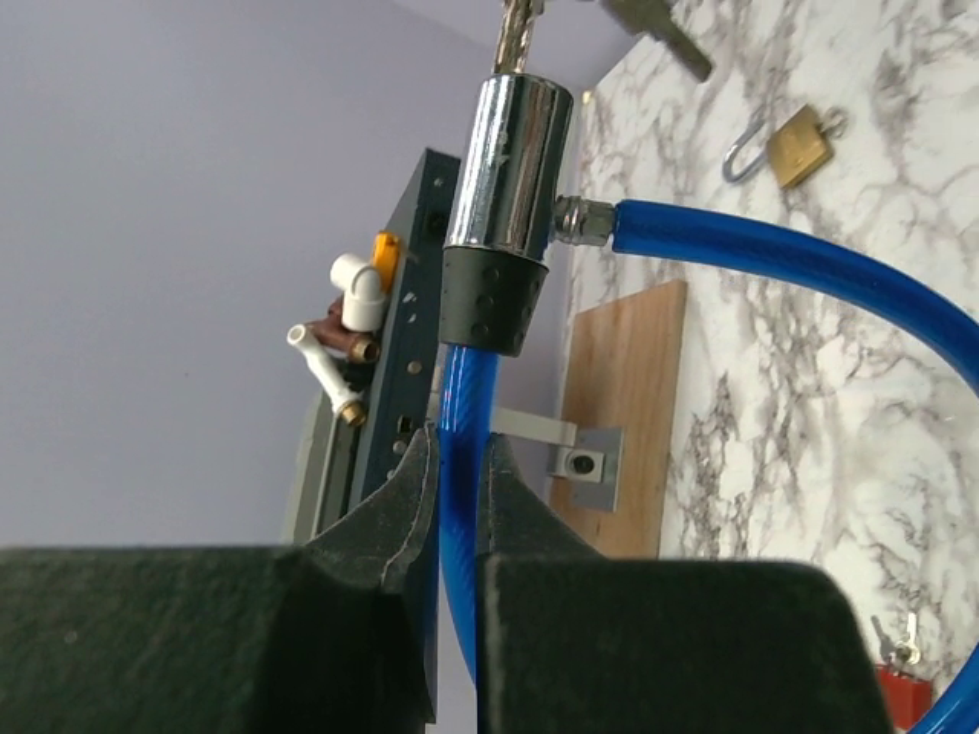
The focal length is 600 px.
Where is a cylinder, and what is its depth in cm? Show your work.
Pixel: (514, 152)
Edge pixels: (496, 247), (527, 76)
Apparent size = sqrt((527 - 496)**2 + (247 - 76)**2) = 174 px
Actual size ~ 3.8 cm
Distance from the camera = focal length * actual size / apparent size = 600 * 3.8 / 174 = 13.1 cm
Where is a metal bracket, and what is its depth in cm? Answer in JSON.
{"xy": [586, 454], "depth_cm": 70.8}
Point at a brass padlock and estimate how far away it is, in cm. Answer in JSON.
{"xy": [800, 149], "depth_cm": 55.2}
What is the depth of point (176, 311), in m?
0.711
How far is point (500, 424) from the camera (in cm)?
68.4
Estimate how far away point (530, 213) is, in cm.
12.9
